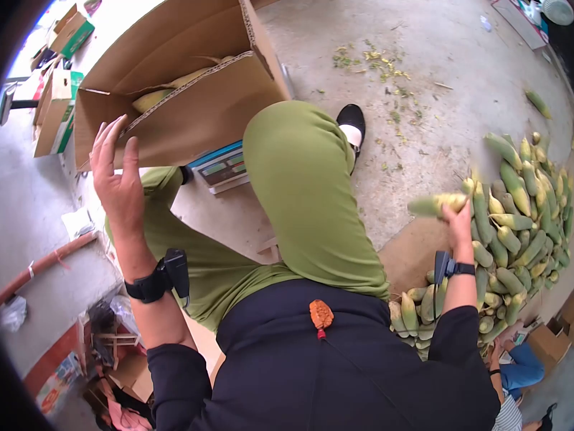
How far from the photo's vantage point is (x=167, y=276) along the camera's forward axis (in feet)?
0.882

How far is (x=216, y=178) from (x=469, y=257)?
28.19 inches

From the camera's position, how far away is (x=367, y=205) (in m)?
0.655

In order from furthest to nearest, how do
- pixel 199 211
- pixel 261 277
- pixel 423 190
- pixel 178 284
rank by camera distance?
pixel 199 211, pixel 423 190, pixel 261 277, pixel 178 284

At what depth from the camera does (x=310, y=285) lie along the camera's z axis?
318mm

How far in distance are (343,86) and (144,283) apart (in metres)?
0.680

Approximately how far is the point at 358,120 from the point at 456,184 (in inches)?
16.33

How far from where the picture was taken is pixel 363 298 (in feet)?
1.037

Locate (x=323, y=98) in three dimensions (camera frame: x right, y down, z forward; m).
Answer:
(0.102, -0.353, 0.592)

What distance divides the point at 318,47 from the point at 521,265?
3.446ft

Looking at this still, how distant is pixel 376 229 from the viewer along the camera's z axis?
2.207 feet

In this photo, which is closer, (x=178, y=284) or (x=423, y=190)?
(x=178, y=284)

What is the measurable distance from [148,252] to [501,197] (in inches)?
38.87

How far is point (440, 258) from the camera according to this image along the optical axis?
1.226ft

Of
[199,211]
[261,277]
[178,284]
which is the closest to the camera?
[178,284]

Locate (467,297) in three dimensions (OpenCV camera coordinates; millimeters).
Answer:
(340, 162, 297)

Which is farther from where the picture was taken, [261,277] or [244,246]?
[244,246]

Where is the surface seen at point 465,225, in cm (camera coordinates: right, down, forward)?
(39.1, 2.3, 37.2)

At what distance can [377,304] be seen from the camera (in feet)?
1.050

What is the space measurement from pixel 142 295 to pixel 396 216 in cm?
69.4

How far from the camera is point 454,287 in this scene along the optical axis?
325 millimetres

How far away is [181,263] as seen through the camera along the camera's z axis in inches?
10.73
